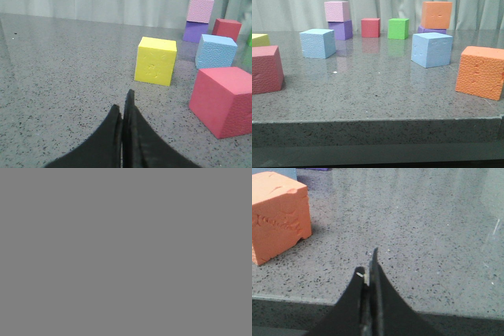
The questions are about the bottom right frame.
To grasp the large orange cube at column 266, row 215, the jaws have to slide left.
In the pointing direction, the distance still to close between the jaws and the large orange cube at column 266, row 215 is 83mm.
